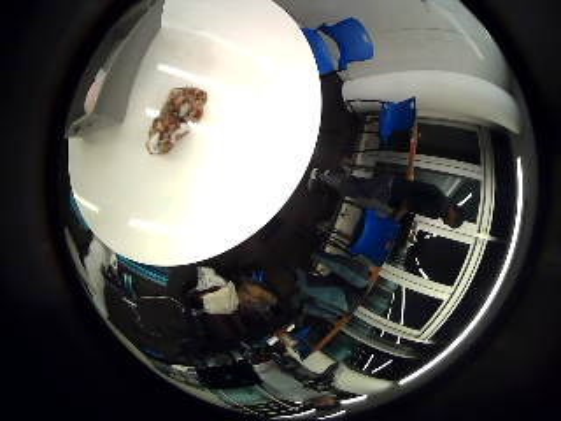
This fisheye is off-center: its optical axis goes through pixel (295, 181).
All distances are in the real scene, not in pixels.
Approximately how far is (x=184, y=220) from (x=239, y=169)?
216 mm

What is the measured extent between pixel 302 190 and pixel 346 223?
1.338m

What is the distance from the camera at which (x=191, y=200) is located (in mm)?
290

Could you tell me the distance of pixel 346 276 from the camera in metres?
1.009

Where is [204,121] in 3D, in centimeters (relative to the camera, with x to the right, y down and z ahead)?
(-24.3, -14.4, 28.1)

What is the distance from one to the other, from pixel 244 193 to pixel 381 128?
4.887 ft

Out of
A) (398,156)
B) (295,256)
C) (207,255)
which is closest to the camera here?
(207,255)

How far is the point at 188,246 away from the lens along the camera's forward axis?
0.938ft

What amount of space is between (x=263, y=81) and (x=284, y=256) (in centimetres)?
188.6

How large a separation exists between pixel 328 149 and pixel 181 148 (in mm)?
1821

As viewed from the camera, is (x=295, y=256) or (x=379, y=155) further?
(x=379, y=155)

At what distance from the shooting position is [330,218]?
2.227 metres

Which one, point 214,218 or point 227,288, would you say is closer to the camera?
point 214,218

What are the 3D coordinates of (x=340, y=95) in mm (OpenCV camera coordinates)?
(704, -1334, 1883)

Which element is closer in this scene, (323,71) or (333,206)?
(323,71)

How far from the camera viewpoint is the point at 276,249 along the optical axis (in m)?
1.510

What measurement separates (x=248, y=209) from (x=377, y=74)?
2.300 m

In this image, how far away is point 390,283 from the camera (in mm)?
1556

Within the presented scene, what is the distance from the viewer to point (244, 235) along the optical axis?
1.330 ft

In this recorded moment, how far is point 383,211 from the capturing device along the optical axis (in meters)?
1.870

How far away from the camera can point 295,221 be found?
167.3 centimetres

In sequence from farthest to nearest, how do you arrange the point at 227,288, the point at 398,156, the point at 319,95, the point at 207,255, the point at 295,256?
1. the point at 398,156
2. the point at 295,256
3. the point at 227,288
4. the point at 319,95
5. the point at 207,255

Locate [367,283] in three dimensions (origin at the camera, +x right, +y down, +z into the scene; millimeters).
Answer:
(623, 947, 885)
